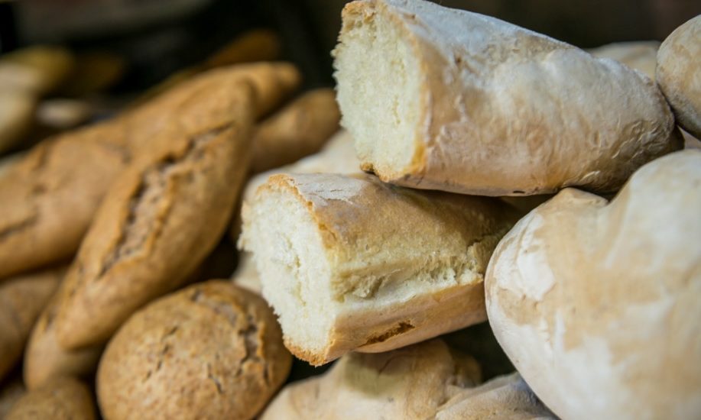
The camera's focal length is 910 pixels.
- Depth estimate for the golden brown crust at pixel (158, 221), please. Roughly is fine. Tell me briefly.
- Approximately 54 cm.
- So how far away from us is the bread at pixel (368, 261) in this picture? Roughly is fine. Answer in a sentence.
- I'd say 41 cm.
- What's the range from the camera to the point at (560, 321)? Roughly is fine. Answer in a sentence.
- That's 38 cm.
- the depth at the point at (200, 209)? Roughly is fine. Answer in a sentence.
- I'd estimate 55 cm.
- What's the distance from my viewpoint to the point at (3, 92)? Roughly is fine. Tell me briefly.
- Estimated at 73 cm.
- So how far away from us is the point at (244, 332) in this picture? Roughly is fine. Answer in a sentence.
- It's about 50 cm away.
